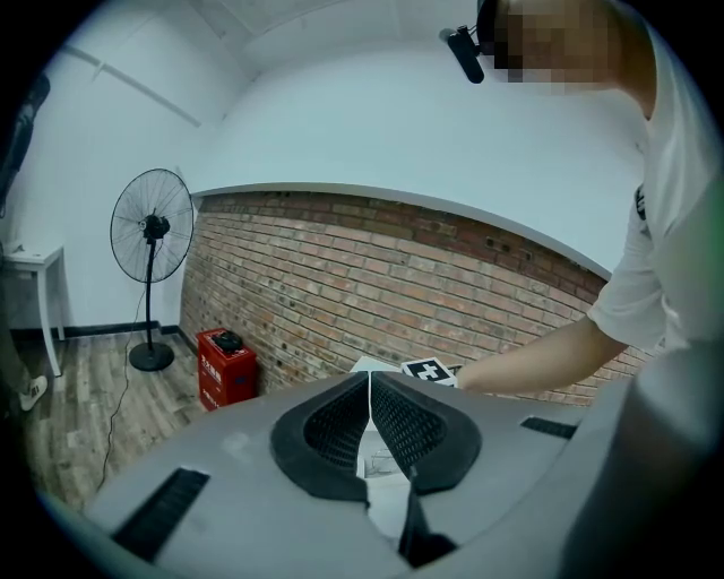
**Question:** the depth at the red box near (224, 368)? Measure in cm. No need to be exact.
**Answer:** 62

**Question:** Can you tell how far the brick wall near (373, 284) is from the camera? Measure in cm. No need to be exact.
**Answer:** 72

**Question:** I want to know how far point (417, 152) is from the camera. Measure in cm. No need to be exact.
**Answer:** 56

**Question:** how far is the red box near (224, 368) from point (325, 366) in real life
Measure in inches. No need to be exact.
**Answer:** 19

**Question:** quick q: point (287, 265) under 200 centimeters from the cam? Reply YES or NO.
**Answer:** YES

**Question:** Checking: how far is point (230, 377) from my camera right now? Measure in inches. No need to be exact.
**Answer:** 26

